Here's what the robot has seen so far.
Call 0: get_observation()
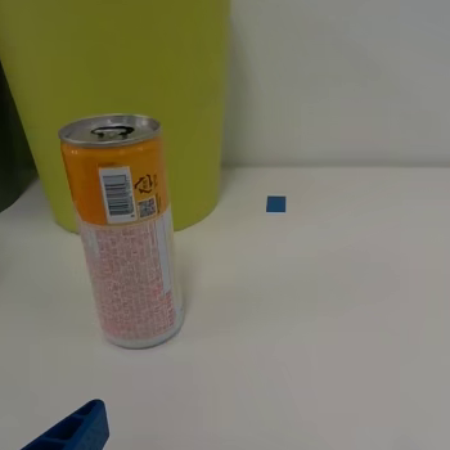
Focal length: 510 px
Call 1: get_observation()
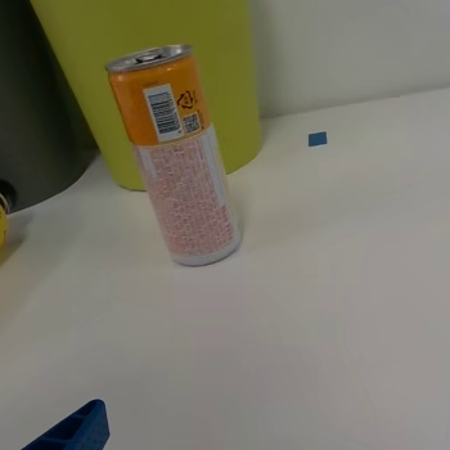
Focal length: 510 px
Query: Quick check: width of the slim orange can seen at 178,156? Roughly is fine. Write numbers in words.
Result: five centimetres
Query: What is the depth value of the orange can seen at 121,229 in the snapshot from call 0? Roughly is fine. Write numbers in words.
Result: twenty-seven centimetres
